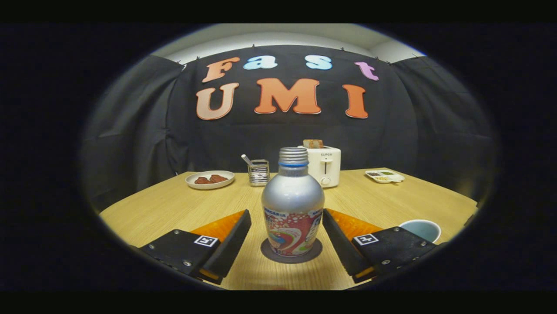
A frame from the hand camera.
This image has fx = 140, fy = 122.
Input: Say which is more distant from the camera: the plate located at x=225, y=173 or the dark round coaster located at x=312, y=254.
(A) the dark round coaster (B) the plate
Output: B
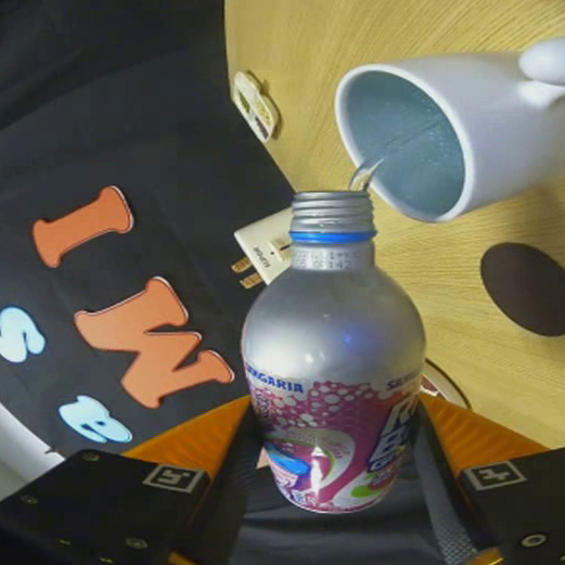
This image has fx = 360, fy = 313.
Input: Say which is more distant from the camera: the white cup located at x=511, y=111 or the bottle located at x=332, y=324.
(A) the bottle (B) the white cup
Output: A
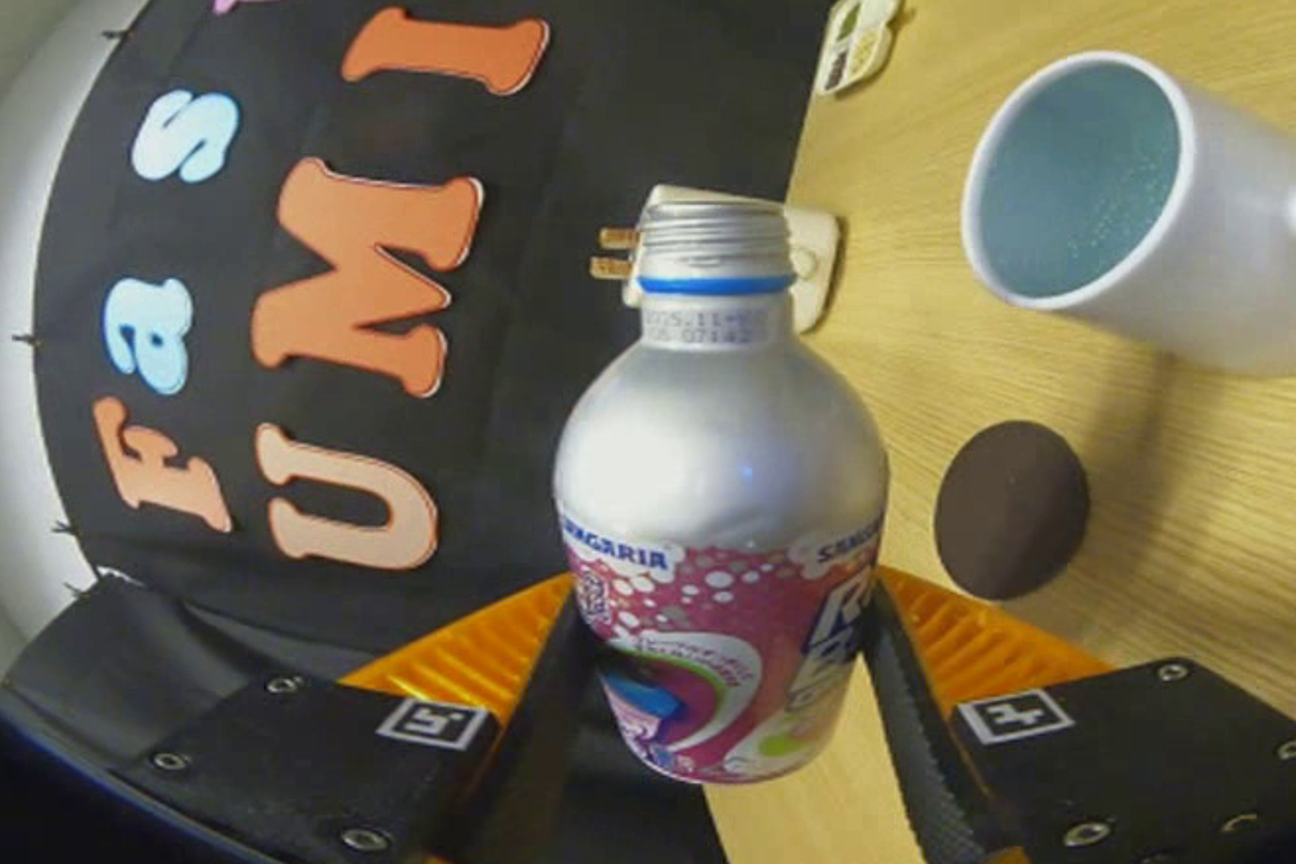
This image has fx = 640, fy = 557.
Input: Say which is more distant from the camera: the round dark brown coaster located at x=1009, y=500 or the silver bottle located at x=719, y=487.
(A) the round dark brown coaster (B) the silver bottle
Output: A
